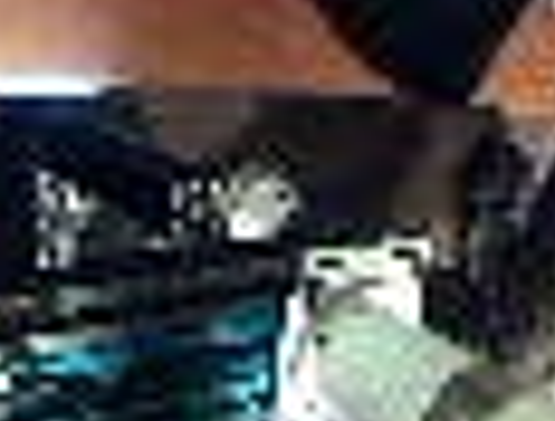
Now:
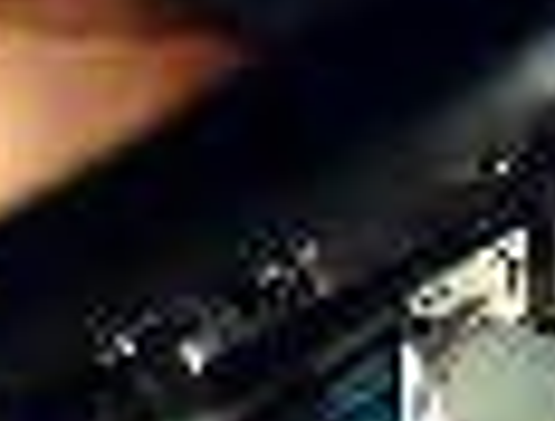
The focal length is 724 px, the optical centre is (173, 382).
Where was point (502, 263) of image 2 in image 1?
[405, 261]
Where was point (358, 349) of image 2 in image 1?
[240, 286]
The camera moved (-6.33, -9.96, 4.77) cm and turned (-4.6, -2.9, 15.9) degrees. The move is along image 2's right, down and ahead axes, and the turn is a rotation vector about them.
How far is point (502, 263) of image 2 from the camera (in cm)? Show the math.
In image 1: (405, 261)
Lens distortion: too large to triangulate
Depth by eye ≈ 47.9 cm
